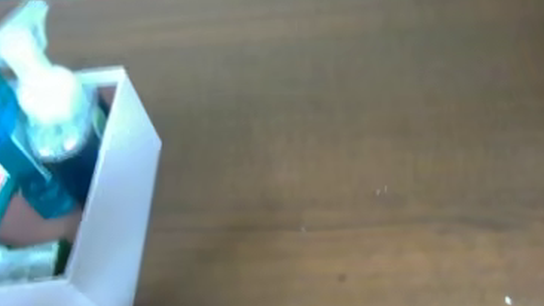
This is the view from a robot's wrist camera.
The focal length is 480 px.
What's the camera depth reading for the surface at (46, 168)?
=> Close to 37.0 centimeters.
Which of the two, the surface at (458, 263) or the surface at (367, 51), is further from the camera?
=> The surface at (367, 51), I'd say.
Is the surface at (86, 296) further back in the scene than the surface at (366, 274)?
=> No.
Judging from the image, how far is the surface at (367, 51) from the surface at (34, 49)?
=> Approximately 32.8 centimeters.
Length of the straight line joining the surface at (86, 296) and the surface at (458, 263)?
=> ~26.3 centimeters
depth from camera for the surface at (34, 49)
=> 33.6 centimeters.
